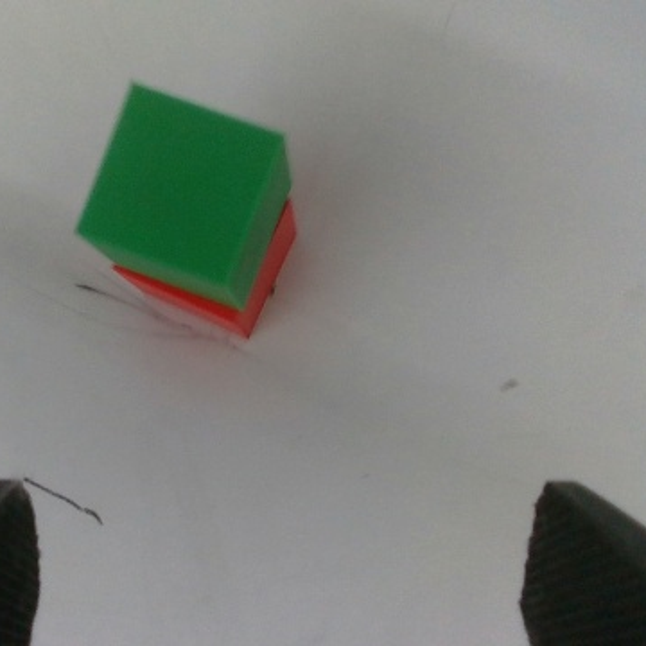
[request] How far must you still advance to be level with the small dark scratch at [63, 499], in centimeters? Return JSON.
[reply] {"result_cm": 20.1}
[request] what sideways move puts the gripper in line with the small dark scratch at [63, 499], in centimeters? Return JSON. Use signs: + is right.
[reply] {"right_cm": -8.3}
